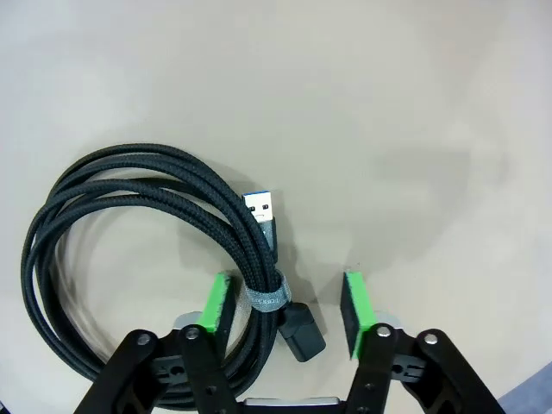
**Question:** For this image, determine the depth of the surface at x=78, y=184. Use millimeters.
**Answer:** 133 mm.

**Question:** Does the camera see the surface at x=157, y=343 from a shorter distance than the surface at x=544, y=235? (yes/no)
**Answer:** Yes.

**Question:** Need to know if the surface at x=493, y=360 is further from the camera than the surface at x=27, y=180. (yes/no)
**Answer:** Yes.

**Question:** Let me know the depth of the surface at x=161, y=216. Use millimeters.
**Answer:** 146 mm.

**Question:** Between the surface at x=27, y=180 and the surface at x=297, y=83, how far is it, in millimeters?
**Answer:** 160 mm.

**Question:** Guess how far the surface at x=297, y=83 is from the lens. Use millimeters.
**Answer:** 131 mm.

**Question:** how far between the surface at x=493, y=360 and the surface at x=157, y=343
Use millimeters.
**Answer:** 228 mm.

